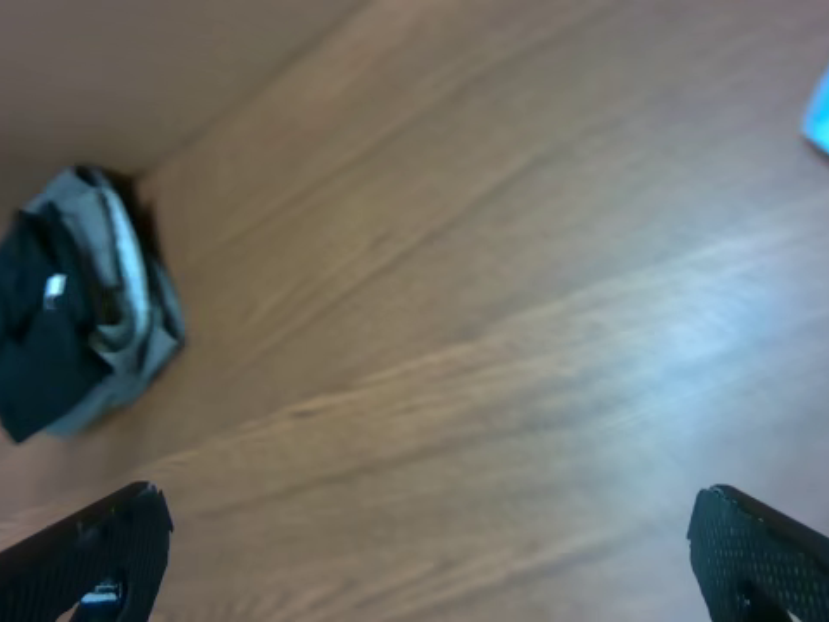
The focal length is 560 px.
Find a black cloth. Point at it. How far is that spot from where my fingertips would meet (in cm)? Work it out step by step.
Where the fingertips would meet: at (427, 514), depth ≈ 9.5 cm
Black cloth: at (40, 368), depth ≈ 64.2 cm
Forward = object depth - fingertip depth = 64.2 - 9.5 = 54.7 cm
Right of the fingertips ≈ -44.9 cm
Down from the fingertips ≈ 3.5 cm
Straight-line distance = √(forward² + right² + down²) = √(54.7² + (-44.9)² + 3.5²) = 70.9 cm
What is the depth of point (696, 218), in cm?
38.0
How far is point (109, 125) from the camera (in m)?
0.642
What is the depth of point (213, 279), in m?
0.641
